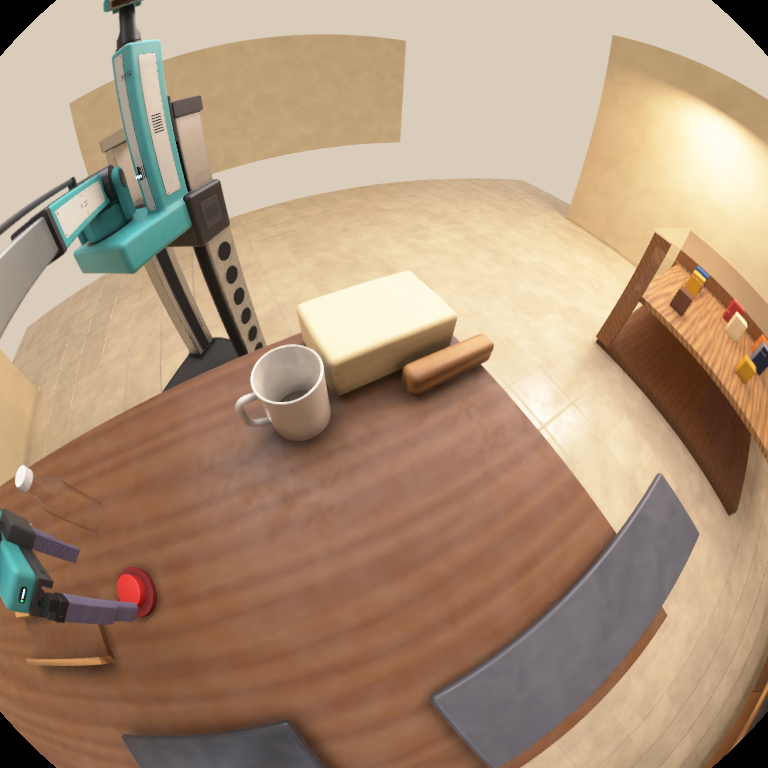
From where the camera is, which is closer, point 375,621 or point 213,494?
point 375,621

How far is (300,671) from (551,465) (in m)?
0.474

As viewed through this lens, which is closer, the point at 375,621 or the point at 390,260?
the point at 375,621

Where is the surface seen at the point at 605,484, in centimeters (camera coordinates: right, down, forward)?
(115.3, 52.3, 123.2)

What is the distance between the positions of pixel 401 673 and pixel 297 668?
0.130 meters

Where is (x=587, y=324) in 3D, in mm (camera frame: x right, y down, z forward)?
(1588, -464, 1977)

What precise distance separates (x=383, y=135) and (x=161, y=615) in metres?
8.906

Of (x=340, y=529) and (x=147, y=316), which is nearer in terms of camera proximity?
(x=340, y=529)

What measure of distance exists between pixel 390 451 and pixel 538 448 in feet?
0.801

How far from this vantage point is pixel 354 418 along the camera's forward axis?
474mm

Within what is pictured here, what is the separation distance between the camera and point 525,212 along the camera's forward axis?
3.359 metres

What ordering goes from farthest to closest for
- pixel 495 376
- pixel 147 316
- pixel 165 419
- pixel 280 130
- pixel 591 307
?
1. pixel 280 130
2. pixel 591 307
3. pixel 147 316
4. pixel 495 376
5. pixel 165 419

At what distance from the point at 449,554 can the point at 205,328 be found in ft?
4.618

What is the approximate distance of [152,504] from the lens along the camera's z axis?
0.360 metres

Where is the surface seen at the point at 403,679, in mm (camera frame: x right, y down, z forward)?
(24, 364, 249)

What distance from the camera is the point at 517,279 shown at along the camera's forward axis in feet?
7.394

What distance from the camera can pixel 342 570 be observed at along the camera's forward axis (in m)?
0.338

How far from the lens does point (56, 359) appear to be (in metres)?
1.621

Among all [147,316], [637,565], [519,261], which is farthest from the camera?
[519,261]

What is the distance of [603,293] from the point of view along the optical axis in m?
2.292

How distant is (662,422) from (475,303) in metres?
1.612

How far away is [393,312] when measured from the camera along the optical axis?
492mm

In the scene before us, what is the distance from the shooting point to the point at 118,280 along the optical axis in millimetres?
2293
